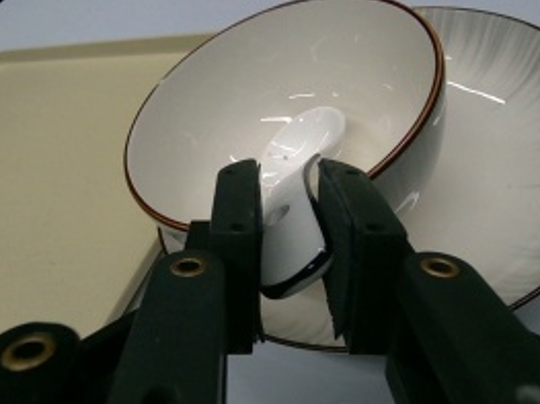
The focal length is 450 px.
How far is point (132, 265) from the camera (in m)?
0.226
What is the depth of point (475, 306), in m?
0.061
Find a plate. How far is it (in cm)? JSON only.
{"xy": [512, 212], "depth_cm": 16.4}
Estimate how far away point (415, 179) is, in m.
0.131
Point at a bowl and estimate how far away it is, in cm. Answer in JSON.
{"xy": [339, 52], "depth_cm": 18.0}
